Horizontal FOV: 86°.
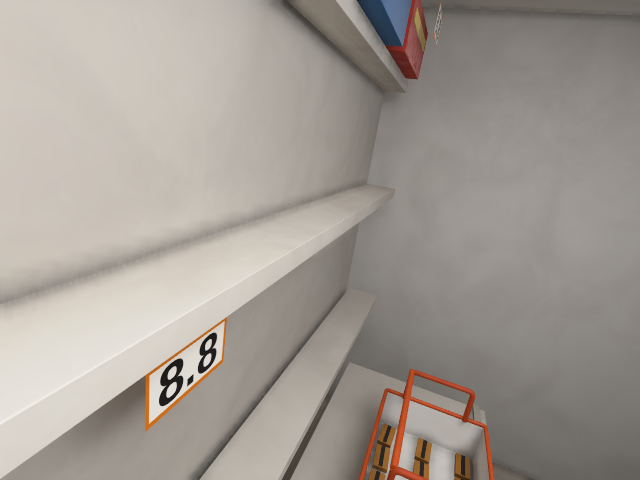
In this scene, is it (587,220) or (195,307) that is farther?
(587,220)

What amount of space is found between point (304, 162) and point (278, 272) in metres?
0.521

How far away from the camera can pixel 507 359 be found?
2097mm

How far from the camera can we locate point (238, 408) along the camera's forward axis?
1067mm

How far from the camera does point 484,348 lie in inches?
83.90

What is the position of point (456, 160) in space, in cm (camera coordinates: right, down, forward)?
(77.1, -44.9, 195.0)

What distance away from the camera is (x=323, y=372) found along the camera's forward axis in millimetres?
1368

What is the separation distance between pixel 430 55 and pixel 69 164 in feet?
6.382

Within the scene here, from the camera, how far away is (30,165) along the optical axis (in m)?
0.378

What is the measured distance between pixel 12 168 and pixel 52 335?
0.180 metres

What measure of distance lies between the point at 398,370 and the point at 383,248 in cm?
86.6

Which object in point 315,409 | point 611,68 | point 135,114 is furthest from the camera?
point 611,68

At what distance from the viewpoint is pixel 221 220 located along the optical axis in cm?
74.0

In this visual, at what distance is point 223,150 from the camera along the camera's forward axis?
68.8cm

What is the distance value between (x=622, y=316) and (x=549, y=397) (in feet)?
2.053

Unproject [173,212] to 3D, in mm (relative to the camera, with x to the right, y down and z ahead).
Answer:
(-254, -48, 600)

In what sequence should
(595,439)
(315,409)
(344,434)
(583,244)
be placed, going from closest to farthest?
(315,409) → (344,434) → (583,244) → (595,439)

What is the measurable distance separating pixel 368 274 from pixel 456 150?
92.5cm

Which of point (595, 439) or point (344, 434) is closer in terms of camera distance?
point (344, 434)

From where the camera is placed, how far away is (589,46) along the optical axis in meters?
1.638

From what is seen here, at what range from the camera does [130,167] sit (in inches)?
19.57

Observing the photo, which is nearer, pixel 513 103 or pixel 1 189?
pixel 1 189

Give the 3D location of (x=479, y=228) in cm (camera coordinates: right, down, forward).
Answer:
(91.8, -6.6, 198.7)
